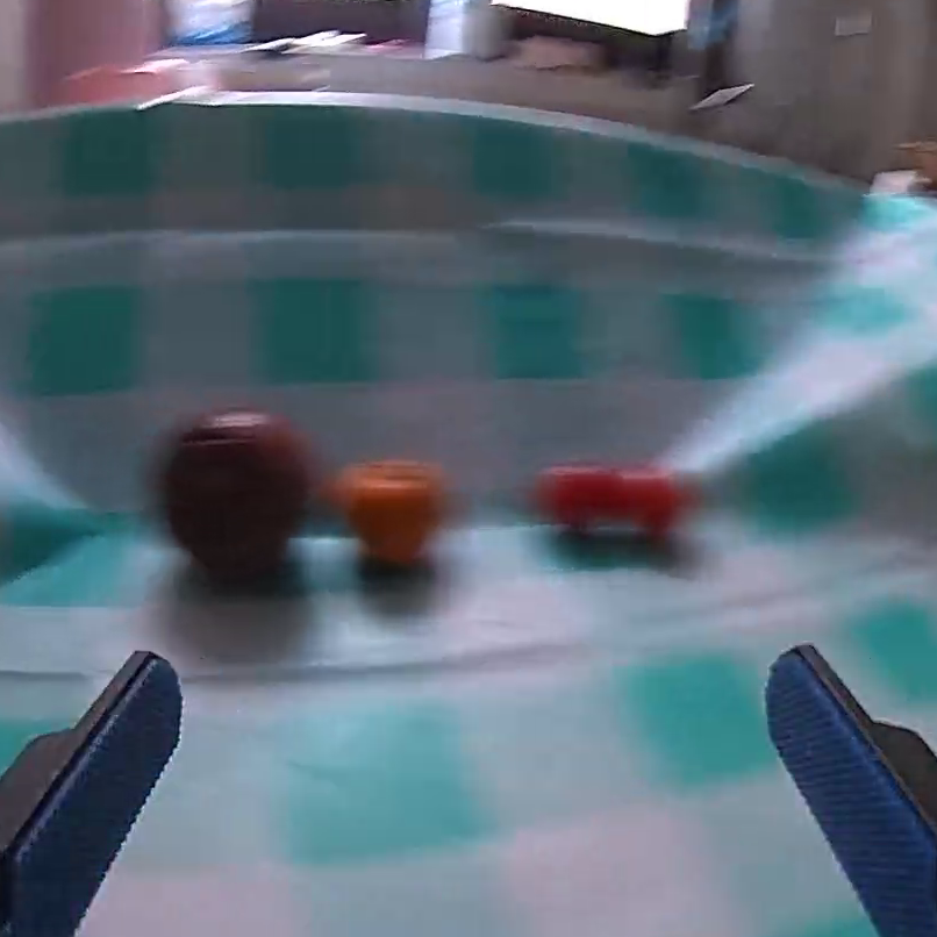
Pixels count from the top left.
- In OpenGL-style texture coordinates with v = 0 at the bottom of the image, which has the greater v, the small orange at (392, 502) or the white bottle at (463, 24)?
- The white bottle
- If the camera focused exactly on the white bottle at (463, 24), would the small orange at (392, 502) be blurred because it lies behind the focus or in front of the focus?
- In front of the focus
